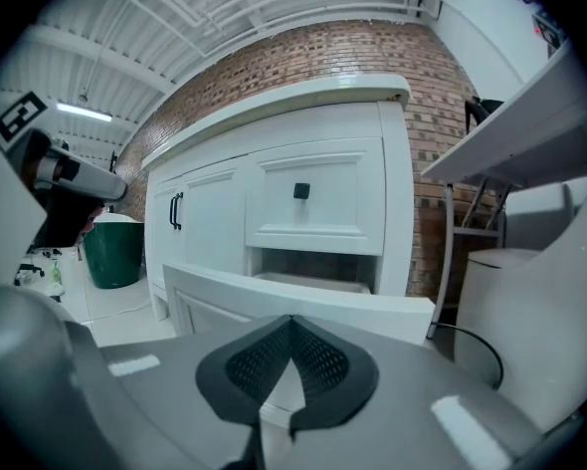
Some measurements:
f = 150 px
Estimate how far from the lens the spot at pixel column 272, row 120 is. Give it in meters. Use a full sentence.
The camera sees the spot at pixel column 272, row 120 at a depth of 0.309 meters.
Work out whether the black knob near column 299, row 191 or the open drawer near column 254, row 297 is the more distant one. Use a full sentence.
From the camera's viewpoint, the farther of the black knob near column 299, row 191 and the open drawer near column 254, row 297 is the black knob.
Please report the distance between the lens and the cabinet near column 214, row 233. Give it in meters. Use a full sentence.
The cabinet near column 214, row 233 has a depth from the camera of 0.370 meters.
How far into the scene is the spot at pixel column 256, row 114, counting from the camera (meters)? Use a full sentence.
The distance from the camera to the spot at pixel column 256, row 114 comes out to 0.302 meters.
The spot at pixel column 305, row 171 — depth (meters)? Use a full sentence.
Relative to the camera, the spot at pixel column 305, row 171 sits at a depth of 0.282 meters.
